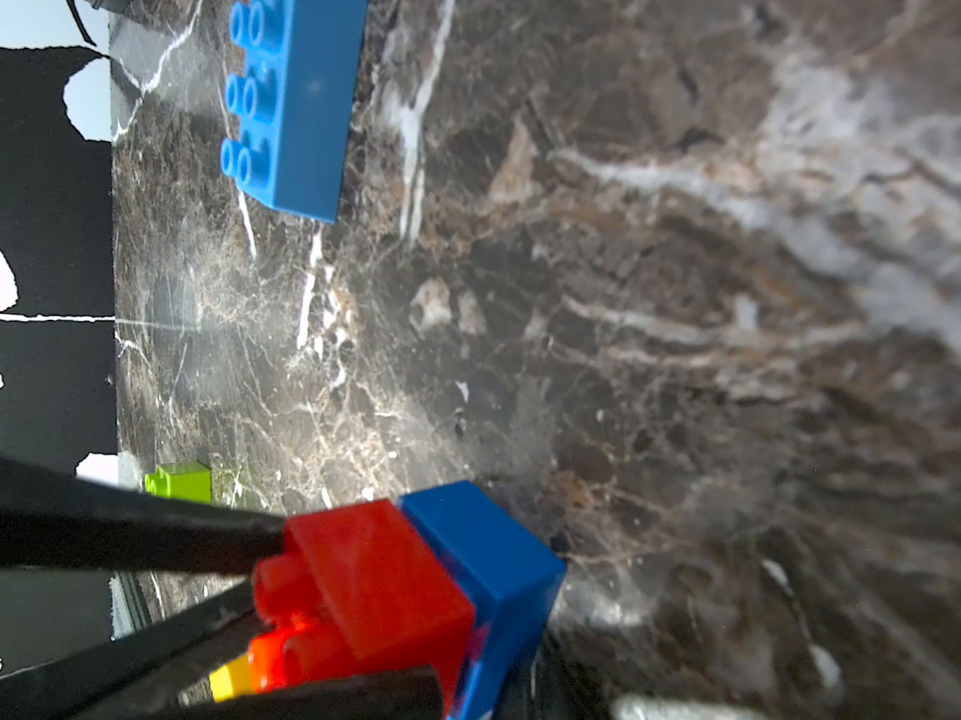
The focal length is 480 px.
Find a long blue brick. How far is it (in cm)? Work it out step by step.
Position in the image: (293, 88)
Endpoints: (226, 83), (353, 101)
Size in pixels = sqrt((353 - 226)^2 + (101 - 83)^2) = 128 px
True size: about 3.5 cm
Depth = focal length * true size / size in pixels = 480 * 3.5 / 128 = 13.1 cm
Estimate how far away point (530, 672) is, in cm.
8.9
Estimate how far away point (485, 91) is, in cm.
10.1
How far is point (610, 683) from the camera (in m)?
0.088
